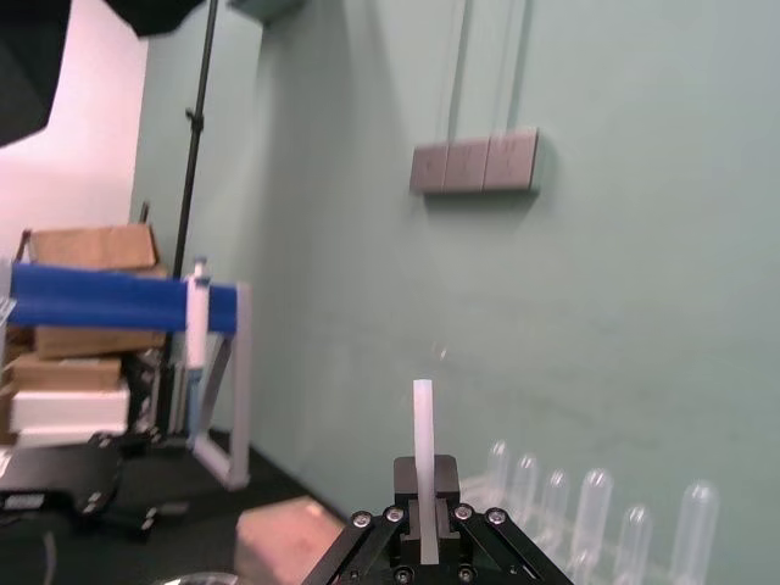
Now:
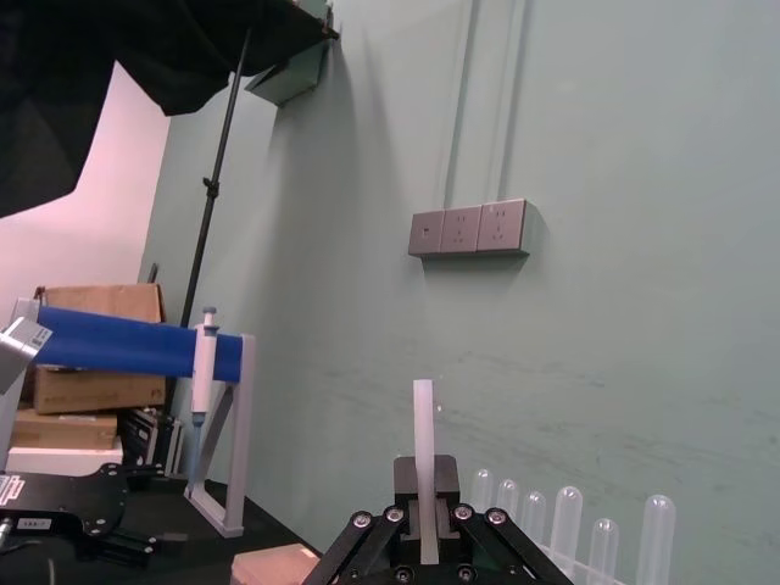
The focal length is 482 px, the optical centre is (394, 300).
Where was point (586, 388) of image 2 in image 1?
[598, 334]
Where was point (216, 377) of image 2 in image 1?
[211, 329]
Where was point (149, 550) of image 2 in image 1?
[147, 525]
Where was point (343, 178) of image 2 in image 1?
[337, 107]
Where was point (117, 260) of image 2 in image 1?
[105, 198]
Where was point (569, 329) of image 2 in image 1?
[581, 273]
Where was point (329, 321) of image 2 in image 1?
[328, 262]
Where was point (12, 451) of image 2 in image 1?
[17, 397]
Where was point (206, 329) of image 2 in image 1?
[197, 282]
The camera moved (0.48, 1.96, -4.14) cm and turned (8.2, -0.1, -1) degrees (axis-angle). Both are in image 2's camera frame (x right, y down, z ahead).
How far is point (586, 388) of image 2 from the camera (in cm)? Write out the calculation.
In image 1: (598, 334)
Lens distortion: small
Without the rotation = (598, 334) rotated by (-8.2, 0.1, 1) degrees = (602, 408)
Disparity in y = 408 - 388 = 20 px
Pixels from centre = 408 - 300 = 108 px
Depth = (focal length * move down - pixels from centre * move ahead) / disparity = (482 * 1.96 - 108 * (-4.14)) / 20 = (944.72 - (-447.12)) / 20 = 1391.84 / 20 = 69.6 cm
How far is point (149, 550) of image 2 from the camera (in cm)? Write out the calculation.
In image 1: (147, 525)
Lens distortion: small
Without the rotation = (147, 525) rotated by (-8.2, 0.1, 1) degrees = (123, 611)
Disparity in y = 611 - 550 = 61 px
Pixels from centre = 611 - 300 = 311 px
Depth = (focal length * move down - pixels from centre * move ahead) / disparity = (482 * 1.96 - 311 * (-4.14)) / 61 = (944.72 - (-1287.54)) / 61 = 2232.26 / 61 = 36.6 cm
